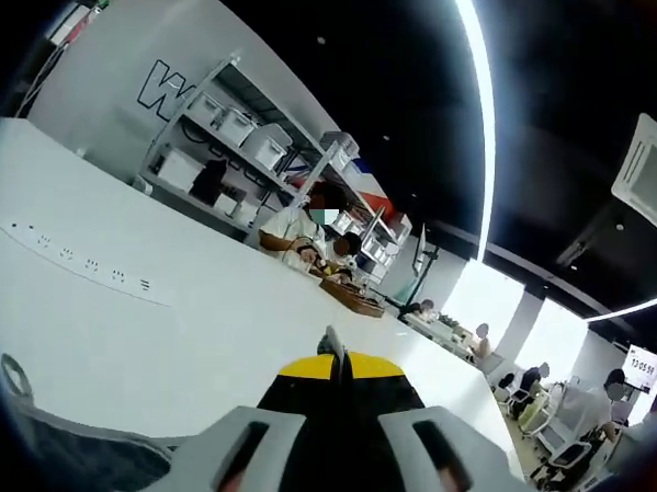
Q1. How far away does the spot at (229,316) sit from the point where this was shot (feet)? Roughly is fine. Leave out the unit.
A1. 1

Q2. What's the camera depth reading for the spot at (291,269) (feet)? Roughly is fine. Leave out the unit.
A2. 4

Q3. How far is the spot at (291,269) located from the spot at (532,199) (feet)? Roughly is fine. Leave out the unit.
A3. 11

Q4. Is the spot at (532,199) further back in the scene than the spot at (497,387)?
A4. no

